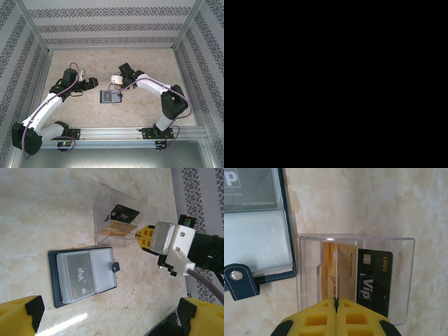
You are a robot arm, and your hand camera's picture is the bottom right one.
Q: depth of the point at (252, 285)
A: approximately 131 millimeters
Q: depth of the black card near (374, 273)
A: approximately 149 millimeters
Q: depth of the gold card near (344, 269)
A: approximately 143 millimeters
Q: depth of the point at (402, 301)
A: approximately 249 millimeters
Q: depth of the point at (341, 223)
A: approximately 179 millimeters
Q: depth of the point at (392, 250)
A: approximately 220 millimeters
